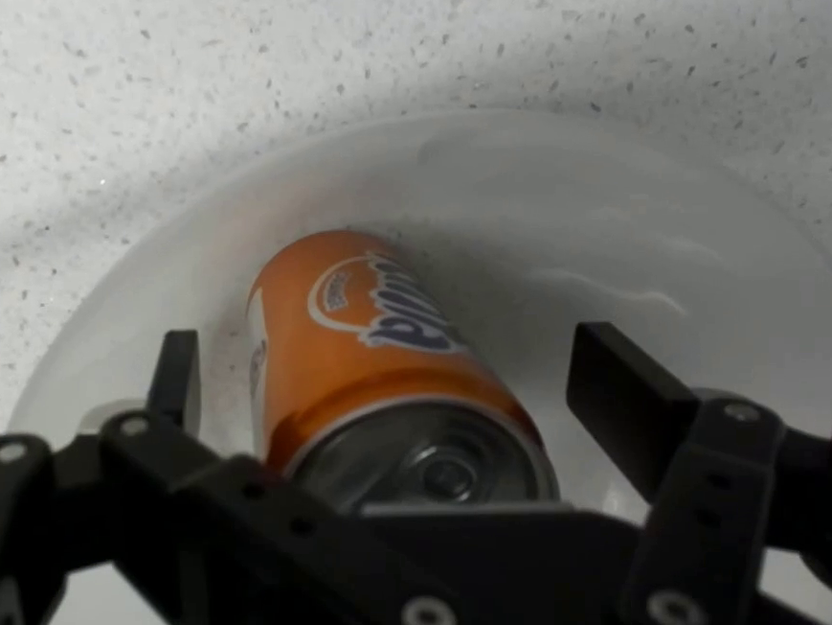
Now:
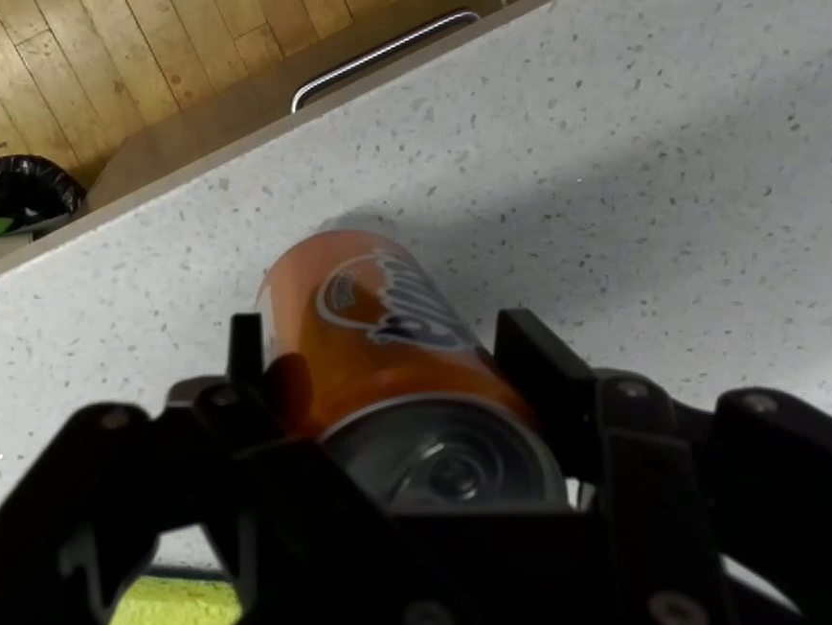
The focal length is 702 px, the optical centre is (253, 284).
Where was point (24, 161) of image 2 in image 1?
out of view
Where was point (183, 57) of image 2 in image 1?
out of view
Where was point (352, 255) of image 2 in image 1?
moved
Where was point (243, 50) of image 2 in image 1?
out of view
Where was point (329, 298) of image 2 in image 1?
moved
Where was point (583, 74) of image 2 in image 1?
out of view
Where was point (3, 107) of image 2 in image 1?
out of view
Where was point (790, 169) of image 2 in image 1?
out of view
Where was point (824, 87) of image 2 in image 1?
out of view
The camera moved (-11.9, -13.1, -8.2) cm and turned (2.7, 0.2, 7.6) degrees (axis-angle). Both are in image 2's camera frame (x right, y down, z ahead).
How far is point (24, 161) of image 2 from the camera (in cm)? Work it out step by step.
In image 1: out of view, so can't triangulate
Depth by eye ≈ 58.4 cm
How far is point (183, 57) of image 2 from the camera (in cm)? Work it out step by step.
In image 1: out of view, so can't triangulate
Depth by eye ≈ 101.4 cm
